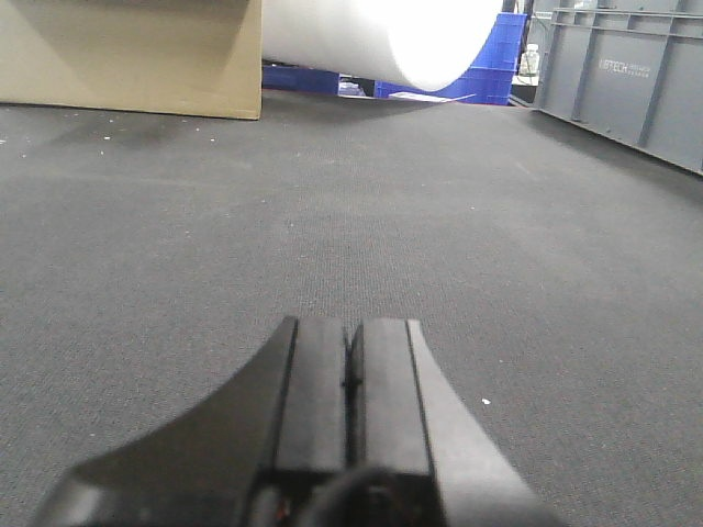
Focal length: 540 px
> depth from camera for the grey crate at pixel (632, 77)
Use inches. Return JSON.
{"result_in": 37.3}
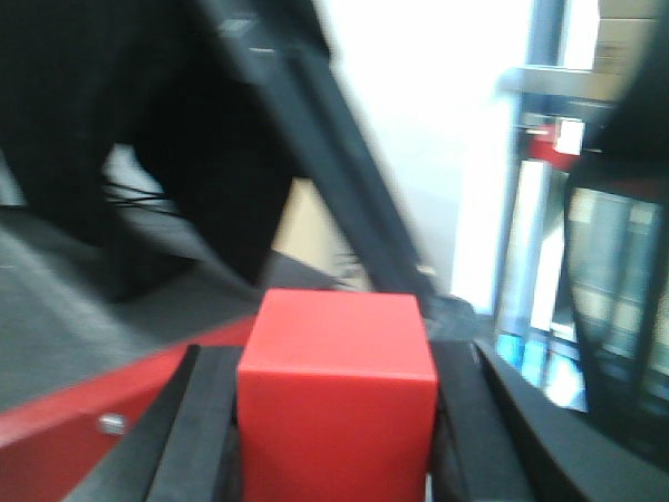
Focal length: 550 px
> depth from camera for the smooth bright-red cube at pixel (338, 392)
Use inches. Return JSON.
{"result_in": 3.5}
